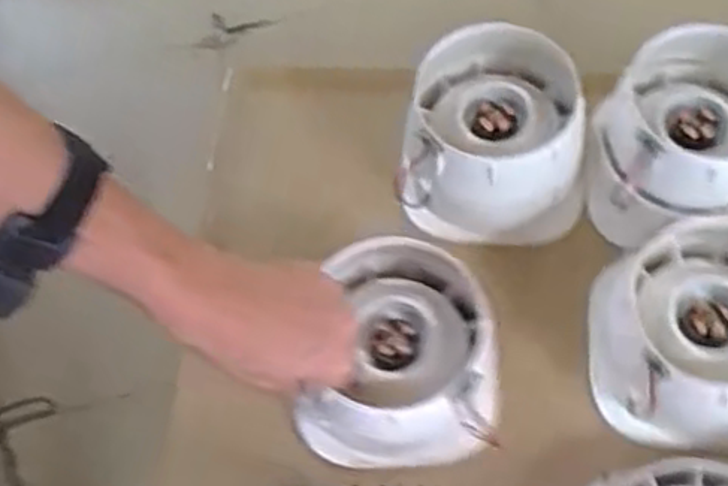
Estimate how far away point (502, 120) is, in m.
0.681
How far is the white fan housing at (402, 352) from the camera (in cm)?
64.8
